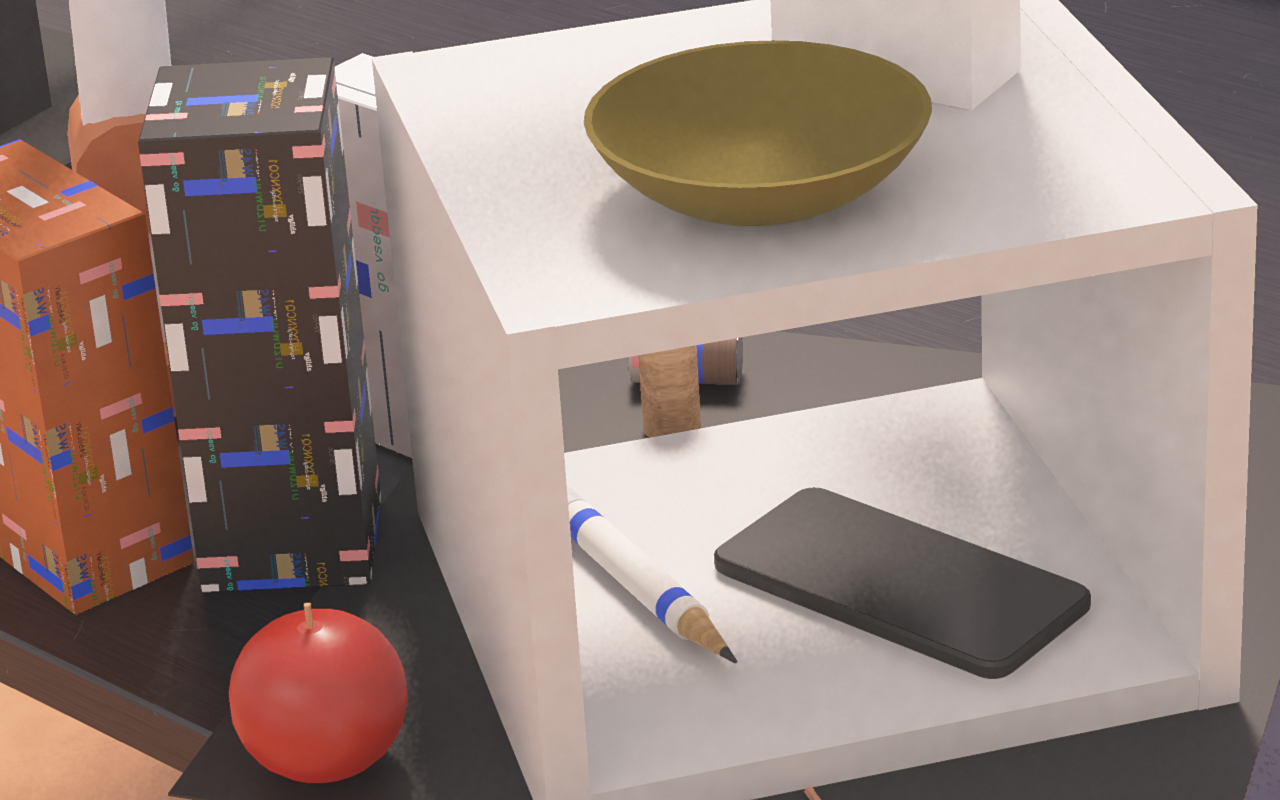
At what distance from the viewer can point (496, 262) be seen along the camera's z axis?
1227 millimetres

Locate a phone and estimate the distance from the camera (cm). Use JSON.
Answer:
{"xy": [904, 582], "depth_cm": 138.0}

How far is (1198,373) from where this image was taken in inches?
50.09

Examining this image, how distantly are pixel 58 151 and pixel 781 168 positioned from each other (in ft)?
2.16

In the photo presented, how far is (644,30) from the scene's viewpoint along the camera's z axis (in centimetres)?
140.1

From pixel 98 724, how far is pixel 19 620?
6.3 centimetres

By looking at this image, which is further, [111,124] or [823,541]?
[111,124]

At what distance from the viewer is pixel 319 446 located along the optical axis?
141.5cm

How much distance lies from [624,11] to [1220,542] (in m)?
0.76

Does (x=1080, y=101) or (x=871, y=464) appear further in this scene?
(x=871, y=464)

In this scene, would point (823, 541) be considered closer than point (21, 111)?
Yes

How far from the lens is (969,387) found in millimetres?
1532

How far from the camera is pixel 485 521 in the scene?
1.30 m

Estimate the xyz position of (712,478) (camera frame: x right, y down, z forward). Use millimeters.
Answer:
(31, 34, 1476)

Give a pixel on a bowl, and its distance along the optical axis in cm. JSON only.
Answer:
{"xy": [758, 128], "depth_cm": 129.7}

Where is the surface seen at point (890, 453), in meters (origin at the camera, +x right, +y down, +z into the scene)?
(0.108, 0.023, 1.486)

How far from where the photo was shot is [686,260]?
1.22m

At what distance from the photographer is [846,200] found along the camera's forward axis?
1223 millimetres

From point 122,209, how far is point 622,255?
0.26 meters
